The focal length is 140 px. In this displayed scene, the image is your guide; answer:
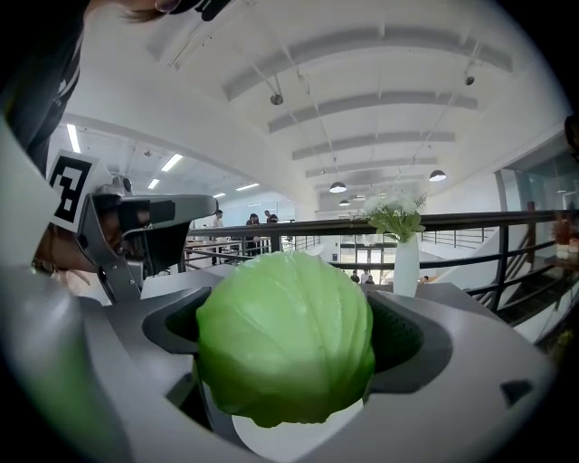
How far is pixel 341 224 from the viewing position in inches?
25.60

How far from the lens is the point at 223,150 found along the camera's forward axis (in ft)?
6.884

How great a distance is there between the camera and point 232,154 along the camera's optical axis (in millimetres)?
2322

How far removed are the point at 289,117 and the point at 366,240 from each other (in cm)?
717.5

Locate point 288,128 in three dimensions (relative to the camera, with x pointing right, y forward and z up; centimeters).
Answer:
(5.3, 323.4, 267.3)

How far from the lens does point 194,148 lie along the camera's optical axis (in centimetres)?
162.1

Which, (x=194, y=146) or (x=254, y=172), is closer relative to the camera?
(x=194, y=146)

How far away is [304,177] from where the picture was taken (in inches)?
233.57

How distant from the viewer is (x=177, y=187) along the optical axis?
5.445 m

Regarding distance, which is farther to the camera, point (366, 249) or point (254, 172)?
point (366, 249)

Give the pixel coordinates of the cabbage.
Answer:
(285,348)

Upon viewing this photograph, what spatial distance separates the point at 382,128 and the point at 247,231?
459.3 centimetres

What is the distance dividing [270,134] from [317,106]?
1.409 metres

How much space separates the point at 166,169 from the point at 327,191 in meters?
6.819

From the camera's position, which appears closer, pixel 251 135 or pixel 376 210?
pixel 376 210

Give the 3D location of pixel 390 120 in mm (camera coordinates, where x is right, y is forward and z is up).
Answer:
(2743, 2530, 2824)

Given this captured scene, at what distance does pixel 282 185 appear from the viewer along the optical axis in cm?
409.1

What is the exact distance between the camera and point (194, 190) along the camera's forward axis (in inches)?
247.41
